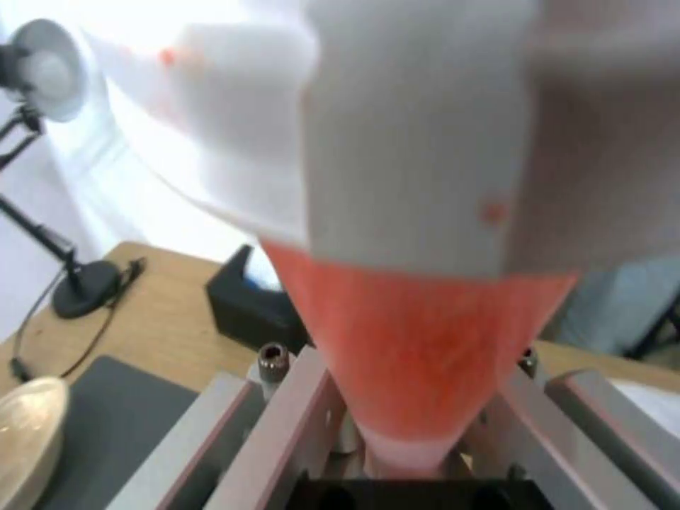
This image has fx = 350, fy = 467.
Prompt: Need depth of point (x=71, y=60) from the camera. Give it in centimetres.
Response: 60.9 cm

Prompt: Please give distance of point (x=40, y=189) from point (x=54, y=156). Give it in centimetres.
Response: 8.9 cm

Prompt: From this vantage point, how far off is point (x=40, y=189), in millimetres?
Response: 1004 mm

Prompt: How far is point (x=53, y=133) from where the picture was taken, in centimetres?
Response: 95.1 cm

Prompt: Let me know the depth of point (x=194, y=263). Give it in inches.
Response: 34.5 in

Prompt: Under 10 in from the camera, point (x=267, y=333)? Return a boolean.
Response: false

